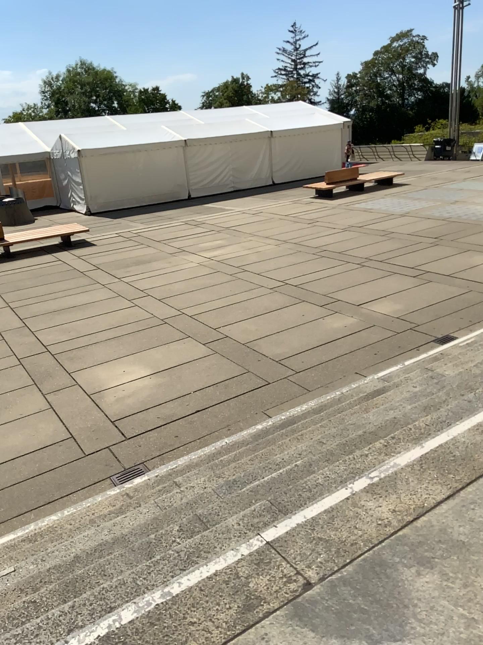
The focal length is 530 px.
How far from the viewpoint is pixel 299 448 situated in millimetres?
3475

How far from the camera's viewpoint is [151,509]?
3.12 m

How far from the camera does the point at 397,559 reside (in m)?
1.94

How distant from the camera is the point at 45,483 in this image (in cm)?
447

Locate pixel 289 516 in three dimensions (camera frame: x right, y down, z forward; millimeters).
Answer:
(208, 856, 2270)

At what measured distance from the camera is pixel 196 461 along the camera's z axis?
4.21m

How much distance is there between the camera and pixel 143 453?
4.88 m

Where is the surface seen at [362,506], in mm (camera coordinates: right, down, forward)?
(512, 801, 2238)

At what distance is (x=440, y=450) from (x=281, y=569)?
1046 mm

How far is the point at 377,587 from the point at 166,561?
0.89 metres

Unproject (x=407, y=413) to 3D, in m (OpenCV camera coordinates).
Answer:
(1.08, 0.63, 3.45)

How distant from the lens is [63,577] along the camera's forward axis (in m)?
2.44

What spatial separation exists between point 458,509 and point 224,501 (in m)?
1.16

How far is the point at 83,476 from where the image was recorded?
458 cm

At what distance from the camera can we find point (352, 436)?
337cm
